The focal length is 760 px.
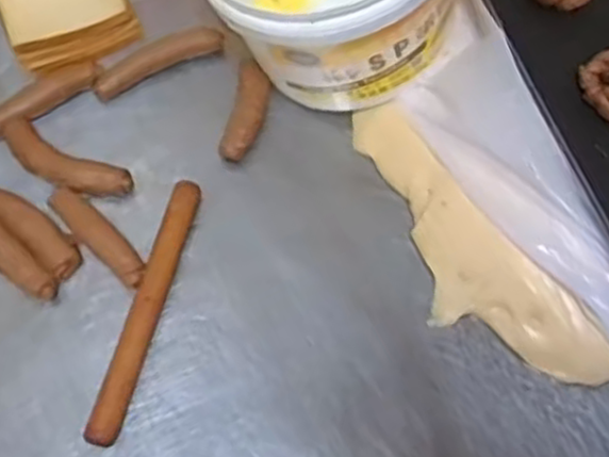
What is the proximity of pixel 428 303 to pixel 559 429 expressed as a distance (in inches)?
5.93

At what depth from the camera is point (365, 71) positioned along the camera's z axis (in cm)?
68.3

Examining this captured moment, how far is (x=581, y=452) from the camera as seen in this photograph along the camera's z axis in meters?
0.639

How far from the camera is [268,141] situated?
2.425ft

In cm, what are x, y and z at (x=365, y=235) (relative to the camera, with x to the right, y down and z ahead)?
(5.6, 0.7, 69.5)

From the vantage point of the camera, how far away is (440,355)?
668mm

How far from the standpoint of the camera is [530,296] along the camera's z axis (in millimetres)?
660

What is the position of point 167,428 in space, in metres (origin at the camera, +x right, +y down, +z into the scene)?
(-0.114, 0.167, 0.636)

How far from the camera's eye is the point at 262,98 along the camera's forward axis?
2.466 feet

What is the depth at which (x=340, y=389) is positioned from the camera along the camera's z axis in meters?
0.651

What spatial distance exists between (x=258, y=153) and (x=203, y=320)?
0.171 m

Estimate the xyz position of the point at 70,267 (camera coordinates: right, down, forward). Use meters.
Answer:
(-0.215, 0.036, 0.693)

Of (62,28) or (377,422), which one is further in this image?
(62,28)

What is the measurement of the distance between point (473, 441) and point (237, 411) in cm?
19.8

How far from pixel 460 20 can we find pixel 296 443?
0.435 metres

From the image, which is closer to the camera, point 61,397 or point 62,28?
point 61,397

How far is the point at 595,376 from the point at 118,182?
0.461 m

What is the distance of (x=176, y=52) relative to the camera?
785mm

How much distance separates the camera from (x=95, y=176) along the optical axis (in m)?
0.710

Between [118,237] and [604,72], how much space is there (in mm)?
468

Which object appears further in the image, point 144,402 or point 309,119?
point 309,119
